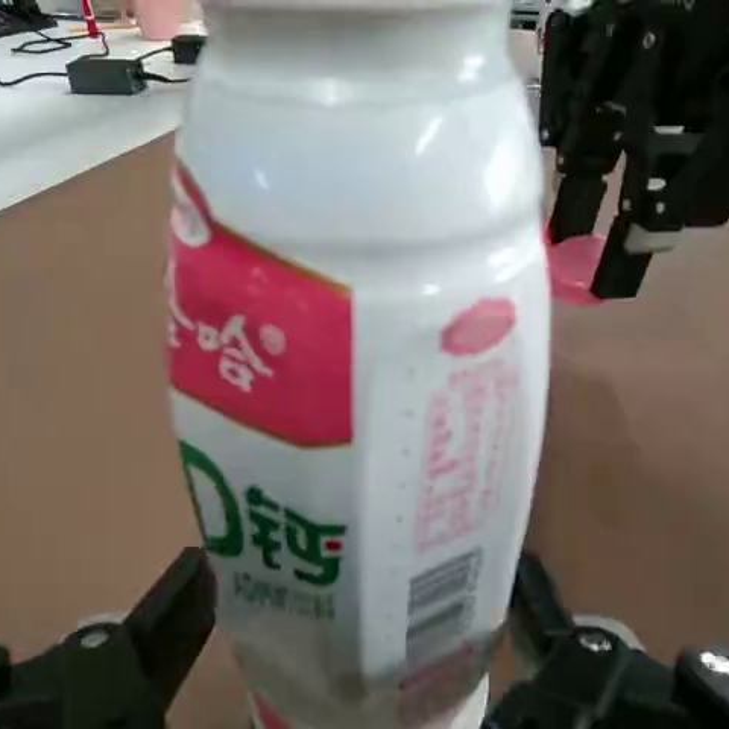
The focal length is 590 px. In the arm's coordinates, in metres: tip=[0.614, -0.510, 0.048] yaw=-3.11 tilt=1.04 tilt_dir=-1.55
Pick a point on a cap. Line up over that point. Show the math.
Cap: at (576, 269)
Where the gripper would land: (369, 655)
Gap right in the picture ≈ 0.094 m
Gap up in the picture ≈ 0.164 m
Picture right, in the arm's axes = (cos(yaw), sin(yaw)) = (cos(-3.11), sin(-3.11)) = (-1.000, -0.032)
Picture up, in the arm's axes = (-sin(yaw), cos(yaw)) = (0.032, -1.000)
Move = gap right * picture right + gap up * picture up = 0.094 * (-1.000, -0.032) + 0.164 * (0.032, -1.000) = (-0.089, -0.167) m
New position = tip + move = (0.614, -0.510) + (-0.089, -0.167) = (0.525, -0.677) m
Length of the move = sqrt((-0.089)^2 + (-0.167)^2) = 0.189 m
Lined up already (within 0.02 m)? 0.189 >= 0.02, so no
